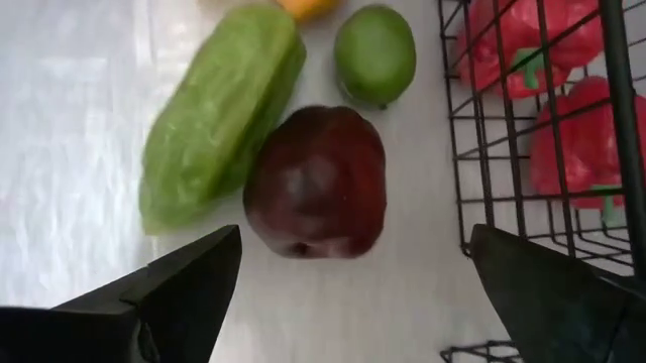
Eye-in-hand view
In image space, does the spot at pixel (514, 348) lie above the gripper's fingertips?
No.
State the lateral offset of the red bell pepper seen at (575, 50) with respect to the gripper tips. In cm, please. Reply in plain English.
For the fingers to line up with the red bell pepper seen at (575, 50), the hand should shift 12 cm right.
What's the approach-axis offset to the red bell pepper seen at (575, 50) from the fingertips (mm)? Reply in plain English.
Along where the gripper points, the separation between its tips and the red bell pepper seen at (575, 50) is 89 mm.
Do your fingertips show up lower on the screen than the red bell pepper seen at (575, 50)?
Yes.
